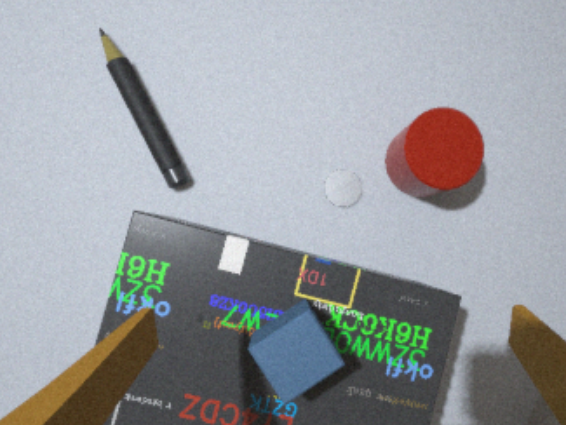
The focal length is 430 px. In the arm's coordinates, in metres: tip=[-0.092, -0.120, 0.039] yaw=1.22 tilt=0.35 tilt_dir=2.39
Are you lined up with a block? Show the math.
Block: pixel (295, 350)
Where the gripper would land: (313, 293)
Offset right in the picture ≈ -0.009 m
Offset up in the picture ≈ -0.018 m
Picture right, in the arm's axes = (cos(yaw), sin(yaw)) = (cos(1.22), sin(1.22)) = (0.344, 0.939)
Picture up, in the arm's axes = (-sin(yaw), cos(yaw)) = (-0.939, 0.344)
Move = offset right · picture right + offset up · picture up = -0.009 · (0.344, 0.939) + (-0.018) · (-0.939, 0.344) = (0.014, -0.015) m
New position = tip + move = (-0.092, -0.120) + (0.014, -0.015) = (-0.078, -0.135) m
Distance to move = √(0.014² + (-0.015)²) = 0.021 m
Lined up (within 0.02 m)? 0.021 ≥ 0.02, so no
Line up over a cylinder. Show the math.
Cylinder: pixel (436, 152)
Where the gripper would land: (313, 293)
Offset right in the picture ≈ 0.069 m
Offset up in the picture ≈ 0.071 m
Picture right, in the arm's axes = (cos(yaw), sin(yaw)) = (cos(1.22), sin(1.22)) = (0.344, 0.939)
Picture up, in the arm's axes = (-sin(yaw), cos(yaw)) = (-0.939, 0.344)
Move = offset right · picture right + offset up · picture up = 0.069 · (0.344, 0.939) + 0.071 · (-0.939, 0.344) = (-0.043, 0.089) m
New position = tip + move = (-0.092, -0.120) + (-0.043, 0.089) = (-0.135, -0.031) m
Distance to move = √((-0.043)² + 0.089²) = 0.099 m
Lined up before the move (within 0.02 m)? 0.099 ≥ 0.02, so no
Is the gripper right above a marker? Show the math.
Marker: pixel (143, 115)
Where the gripper would land: (313, 293)
Offset right in the picture ≈ -0.092 m
Offset up in the picture ≈ 0.095 m
Picture right, in the arm's axes = (cos(yaw), sin(yaw)) = (cos(1.22), sin(1.22)) = (0.344, 0.939)
Picture up, in the arm's axes = (-sin(yaw), cos(yaw)) = (-0.939, 0.344)
Move = offset right · picture right + offset up · picture up = -0.092 · (0.344, 0.939) + 0.095 · (-0.939, 0.344) = (-0.121, -0.054) m
New position = tip + move = (-0.092, -0.120) + (-0.121, -0.054) = (-0.213, -0.174) m
Distance to move = √((-0.121)² + (-0.054)²) = 0.133 m
Lined up (within 0.02 m)? 0.133 ≥ 0.02, so no
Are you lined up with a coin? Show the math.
Coin: pixel (342, 188)
Where the gripper would land: (313, 293)
Offset right in the picture ≈ 0.023 m
Offset up in the picture ≈ 0.055 m
Picture right, in the arm's axes = (cos(yaw), sin(yaw)) = (cos(1.22), sin(1.22)) = (0.344, 0.939)
Picture up, in the arm's axes = (-sin(yaw), cos(yaw)) = (-0.939, 0.344)
Move = offset right · picture right + offset up · picture up = 0.023 · (0.344, 0.939) + 0.055 · (-0.939, 0.344) = (-0.044, 0.041) m
New position = tip + move = (-0.092, -0.120) + (-0.044, 0.041) = (-0.136, -0.079) m
Distance to move = √((-0.044)² + 0.041²) = 0.060 m
Lined up (within 0.02 m)? 0.060 ≥ 0.02, so no
